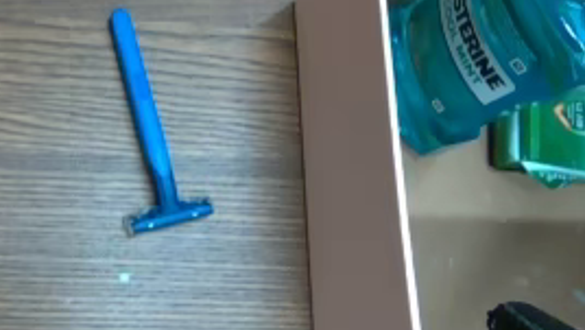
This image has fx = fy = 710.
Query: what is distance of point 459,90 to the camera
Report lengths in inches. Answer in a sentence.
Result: Point 459,90 sits 12.4 in from the camera.
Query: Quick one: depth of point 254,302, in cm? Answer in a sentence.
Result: Measured from the camera, point 254,302 is 35.2 cm away.
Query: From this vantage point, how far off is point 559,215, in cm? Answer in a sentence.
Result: The camera is separated from point 559,215 by 41.4 cm.
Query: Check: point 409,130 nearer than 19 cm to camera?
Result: no
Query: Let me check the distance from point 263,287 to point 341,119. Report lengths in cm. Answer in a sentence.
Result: Measured point to point, point 263,287 and point 341,119 are 9.3 cm apart.
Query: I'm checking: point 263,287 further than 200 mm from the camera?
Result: yes
